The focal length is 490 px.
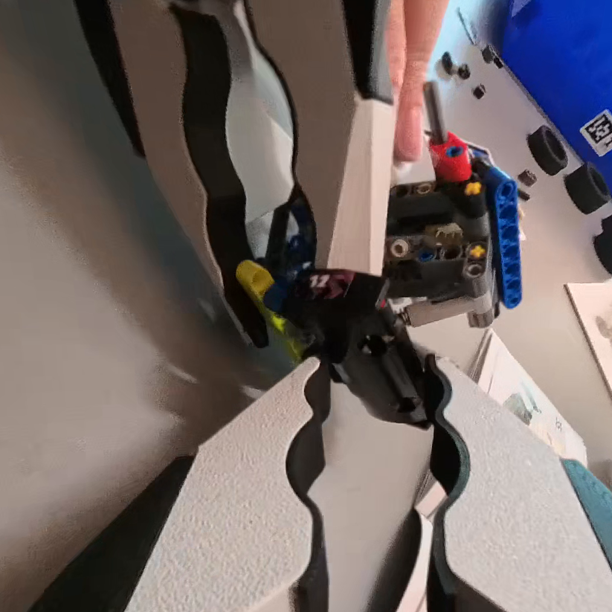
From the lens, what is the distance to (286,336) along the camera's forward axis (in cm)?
15.8

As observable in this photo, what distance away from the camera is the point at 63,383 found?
5.91 inches

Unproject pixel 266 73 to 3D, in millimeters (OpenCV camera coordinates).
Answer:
(-15, -111, 279)

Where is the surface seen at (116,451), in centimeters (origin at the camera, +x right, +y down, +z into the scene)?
(-5.4, 4.5, 14.7)

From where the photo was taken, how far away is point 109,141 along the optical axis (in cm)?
20.2

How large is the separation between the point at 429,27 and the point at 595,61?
409 millimetres

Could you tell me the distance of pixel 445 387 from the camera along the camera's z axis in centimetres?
11.1

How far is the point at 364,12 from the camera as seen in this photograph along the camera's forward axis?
0.394ft

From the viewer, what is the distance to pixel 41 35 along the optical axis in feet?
0.684

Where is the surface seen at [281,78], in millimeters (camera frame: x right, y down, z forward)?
(-4, -53, 135)

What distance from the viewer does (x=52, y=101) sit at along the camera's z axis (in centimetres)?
19.7

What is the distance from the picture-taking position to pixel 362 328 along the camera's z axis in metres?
0.128

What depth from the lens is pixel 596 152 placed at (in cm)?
51.7
